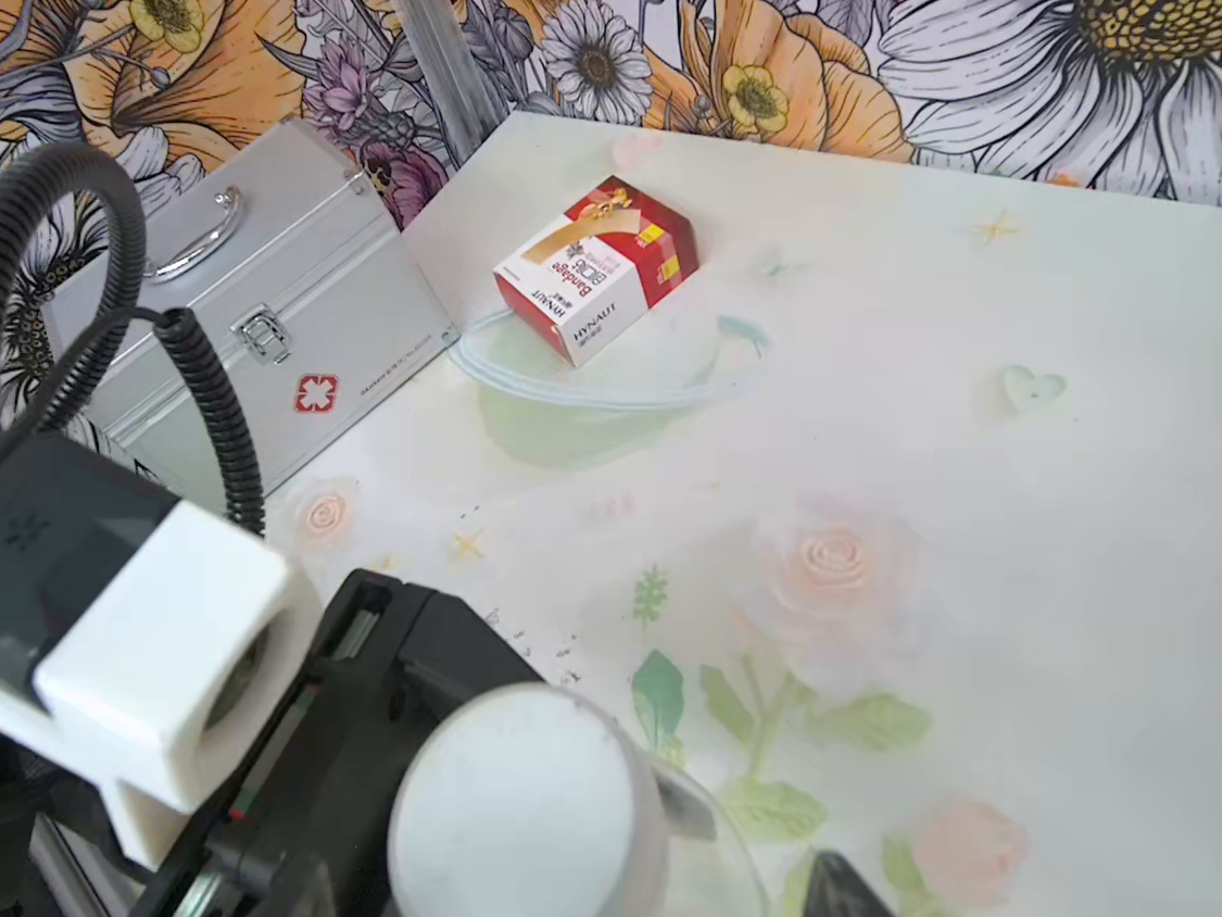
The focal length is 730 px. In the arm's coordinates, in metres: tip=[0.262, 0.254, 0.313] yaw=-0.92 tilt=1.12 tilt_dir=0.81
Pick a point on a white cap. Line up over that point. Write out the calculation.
White cap: pixel (518, 825)
Going straight down, the gripper lands at: (571, 885)
Offset right in the picture ≈ -0.008 m
Offset up in the picture ≈ 0.007 m
Picture right, in the arm's axes = (cos(yaw), sin(yaw)) = (cos(-0.92), sin(-0.92)) = (0.606, -0.796)
Picture up, in the arm's axes = (-sin(yaw), cos(yaw)) = (0.796, 0.606)
Move = offset right · picture right + offset up · picture up = -0.008 · (0.606, -0.796) + 0.007 · (0.796, 0.606) = (0.001, 0.011) m
Target = tip + move = (0.262, 0.254) + (0.001, 0.011) = (0.263, 0.265) m
Distance to move = √(0.001² + 0.011²) = 0.011 m
Lined up to begin with (within 0.02 m)? 0.011 < 0.02, so yes
